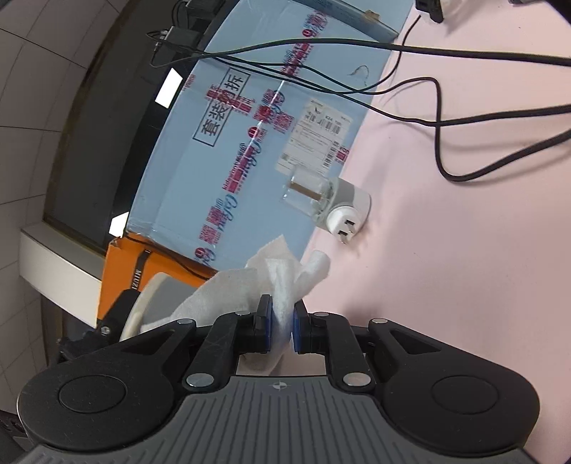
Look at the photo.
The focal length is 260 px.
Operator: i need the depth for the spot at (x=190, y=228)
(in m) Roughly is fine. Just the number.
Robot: 0.41
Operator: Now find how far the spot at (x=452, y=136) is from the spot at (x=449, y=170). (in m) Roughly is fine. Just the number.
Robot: 0.03
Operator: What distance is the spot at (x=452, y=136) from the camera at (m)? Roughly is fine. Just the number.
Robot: 0.16
